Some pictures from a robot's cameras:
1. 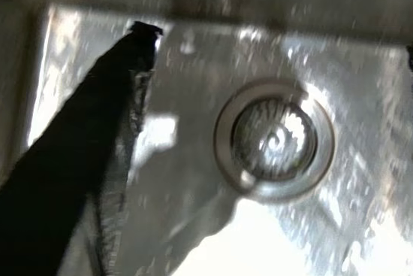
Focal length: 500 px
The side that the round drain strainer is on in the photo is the right.
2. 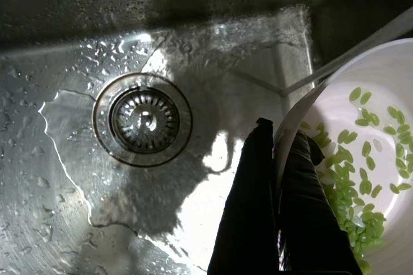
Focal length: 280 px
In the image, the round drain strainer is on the left.
